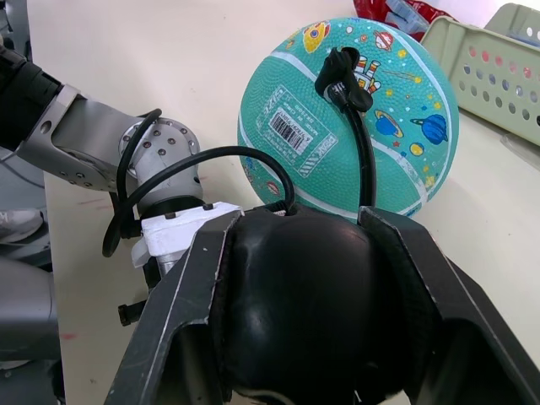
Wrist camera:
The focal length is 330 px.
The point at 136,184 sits 24cm from the camera.
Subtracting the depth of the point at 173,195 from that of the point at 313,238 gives -15cm.
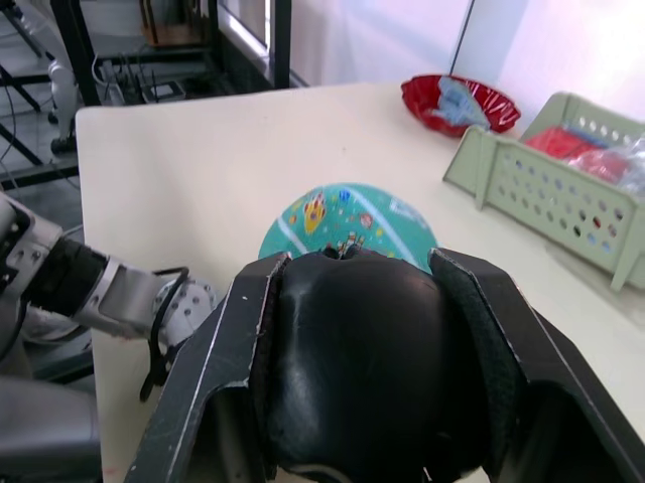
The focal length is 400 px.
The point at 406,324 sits 7cm from the camera.
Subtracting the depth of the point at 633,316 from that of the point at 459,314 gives -39cm.
